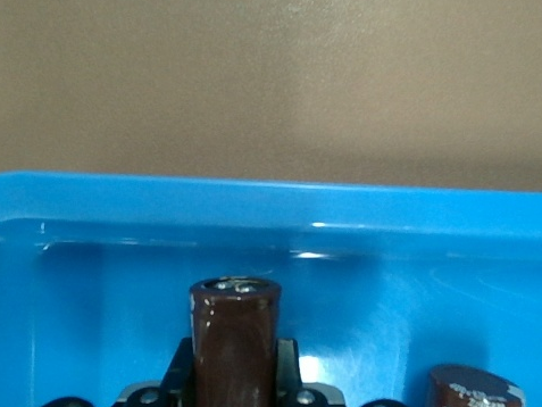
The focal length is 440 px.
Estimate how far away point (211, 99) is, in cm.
15.7
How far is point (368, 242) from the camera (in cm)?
14.2
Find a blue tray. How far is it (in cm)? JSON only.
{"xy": [48, 281], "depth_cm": 15.5}
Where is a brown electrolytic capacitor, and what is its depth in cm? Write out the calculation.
Position in the image: (234, 309)
Edge pixels: (197, 380), (274, 380)
Size in the image = 274 - 197 = 77 px
Physical size ≈ 2.4 cm
Distance from the camera = focal length × physical size / size in the image = 440 × 2.4 / 77 = 13.7 cm
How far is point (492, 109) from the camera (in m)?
0.159
